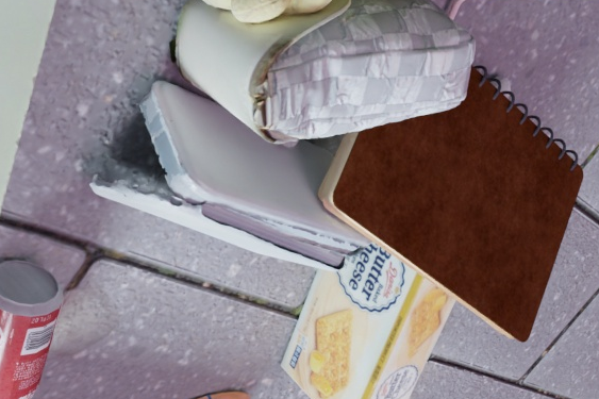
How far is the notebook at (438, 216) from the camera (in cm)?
73.0
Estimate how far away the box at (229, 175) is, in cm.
66.9
